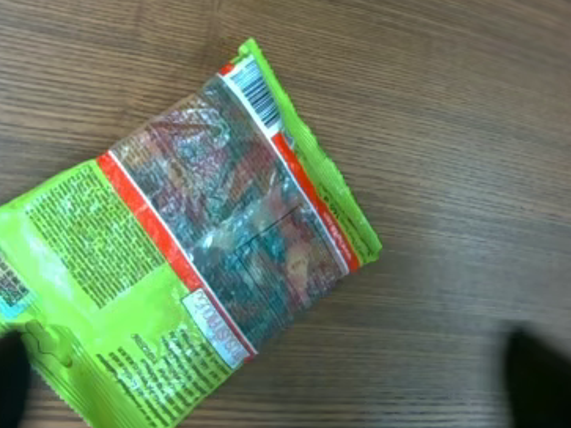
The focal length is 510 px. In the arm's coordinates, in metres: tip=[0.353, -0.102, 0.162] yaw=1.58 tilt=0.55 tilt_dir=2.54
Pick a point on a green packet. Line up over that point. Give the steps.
Green packet: at (154, 261)
Where the gripper would land: (159, 234)
Error right in the picture: about -0.002 m
Error up in the picture: about -0.014 m
Picture right, in the arm's axes = (cos(yaw), sin(yaw)) = (cos(1.58), sin(1.58)) = (-0.009, 1.000)
Picture up, in the arm's axes = (-sin(yaw), cos(yaw)) = (-1.000, -0.009)
Move = error right * picture right + error up * picture up = -0.002 * (-0.009, 1.000) + (-0.014) * (-1.000, -0.009) = (0.014, -0.002) m
New position = tip + move = (0.353, -0.102) + (0.014, -0.002) = (0.367, -0.104) m
Distance to move = sqrt(0.014^2 + (-0.002)^2) = 0.014 m
Lined up before the move (within 0.02 m)? 0.014 < 0.02, so yes
